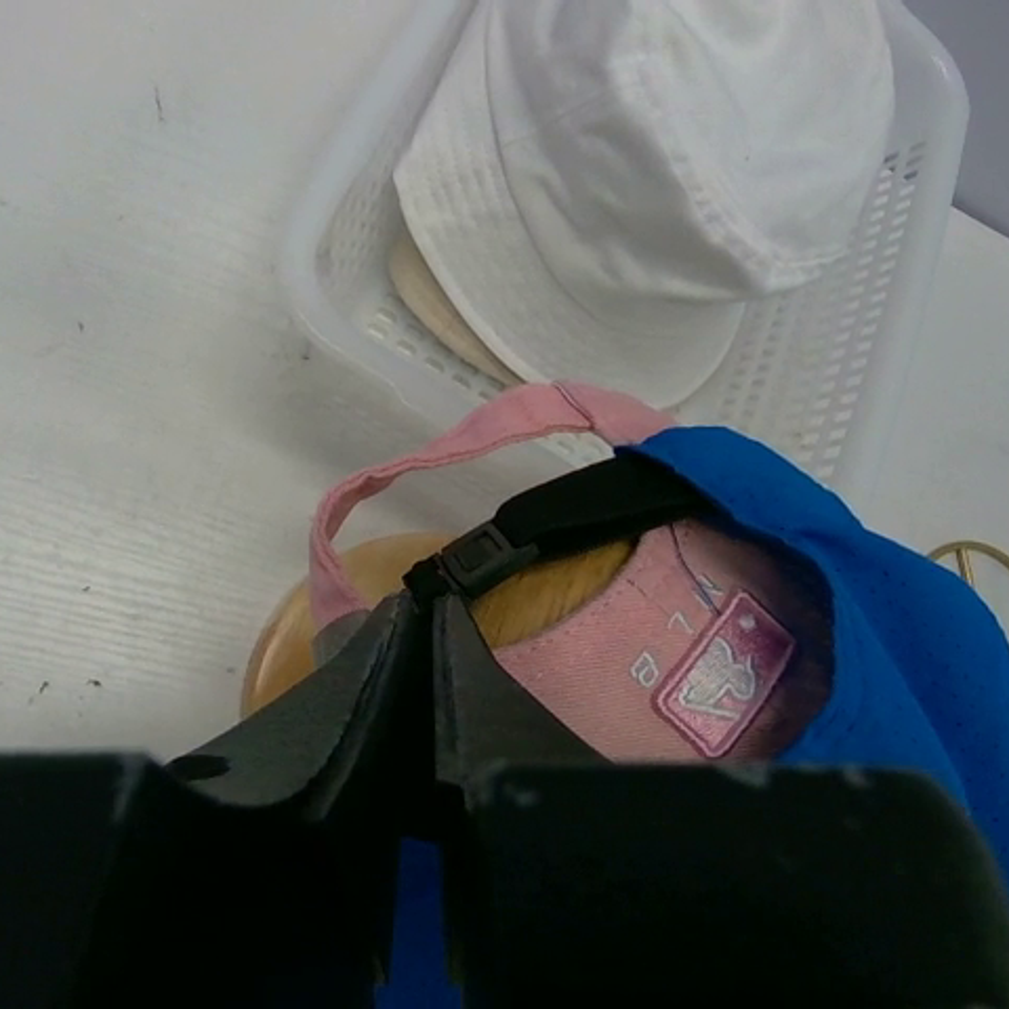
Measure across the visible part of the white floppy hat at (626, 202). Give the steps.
Actual size ≈ 19.1 cm
Edge pixels: (402, 202), (862, 202)
Size in the image = 862 - 402 = 460 px
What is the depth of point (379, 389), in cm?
28.7
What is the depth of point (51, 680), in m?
0.32
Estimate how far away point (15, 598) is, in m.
0.32
